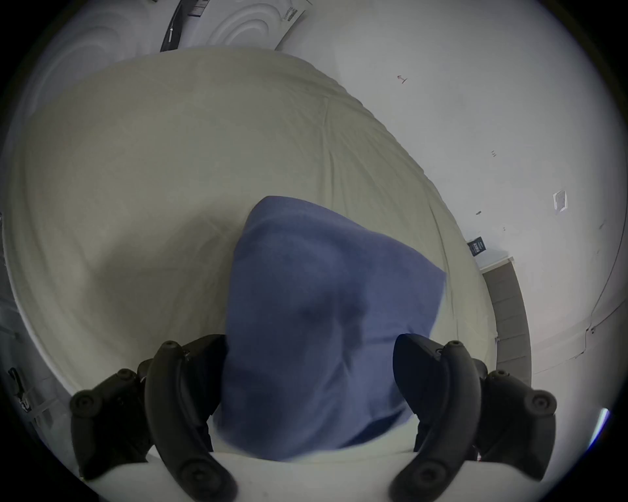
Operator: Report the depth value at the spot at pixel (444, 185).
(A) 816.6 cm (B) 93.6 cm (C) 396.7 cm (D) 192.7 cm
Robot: B
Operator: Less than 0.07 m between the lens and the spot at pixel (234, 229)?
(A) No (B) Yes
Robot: A
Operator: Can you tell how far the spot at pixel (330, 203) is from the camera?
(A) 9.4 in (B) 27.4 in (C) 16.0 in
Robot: A
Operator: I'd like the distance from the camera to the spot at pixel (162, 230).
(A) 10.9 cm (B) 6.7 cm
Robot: A
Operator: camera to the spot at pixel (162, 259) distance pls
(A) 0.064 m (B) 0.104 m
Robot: B
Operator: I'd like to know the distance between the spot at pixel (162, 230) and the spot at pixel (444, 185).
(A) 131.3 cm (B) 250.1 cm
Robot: A
